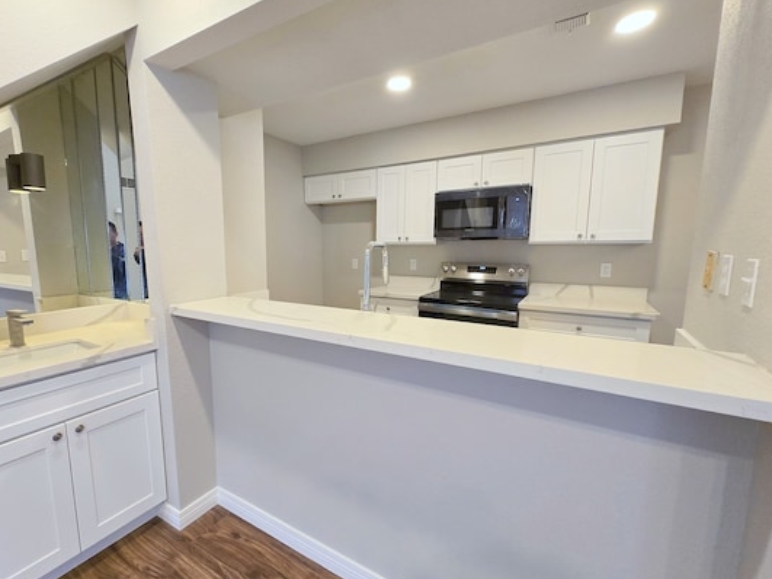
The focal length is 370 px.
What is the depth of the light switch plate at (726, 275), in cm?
102.1
